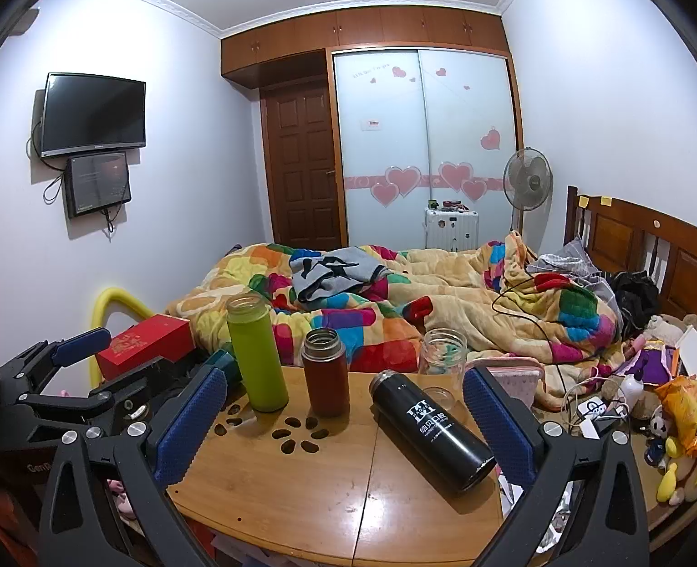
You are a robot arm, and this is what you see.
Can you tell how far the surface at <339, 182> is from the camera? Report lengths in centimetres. approximately 218.9 cm
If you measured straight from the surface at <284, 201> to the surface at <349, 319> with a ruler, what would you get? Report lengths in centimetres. approximately 255.6 cm
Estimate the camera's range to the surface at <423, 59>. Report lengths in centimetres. approximately 168.9 cm
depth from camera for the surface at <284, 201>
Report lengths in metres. approximately 2.969 m
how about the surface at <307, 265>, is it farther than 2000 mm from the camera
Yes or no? no
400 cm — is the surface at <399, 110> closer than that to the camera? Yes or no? yes
